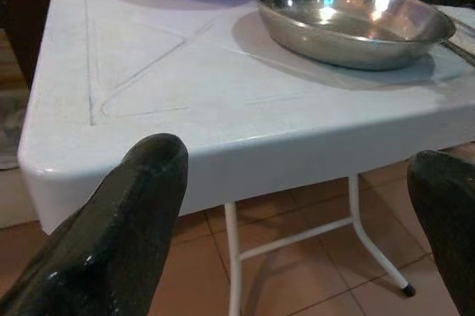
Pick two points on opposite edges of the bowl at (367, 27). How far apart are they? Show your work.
Real size ≈ 12.8 cm
Edges: (257, 4), (438, 42)
Size in pixels = √((438 − 257)² + (42 − 4)²) = 185 px
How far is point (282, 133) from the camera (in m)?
0.17
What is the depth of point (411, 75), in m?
0.24
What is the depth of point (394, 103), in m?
0.20
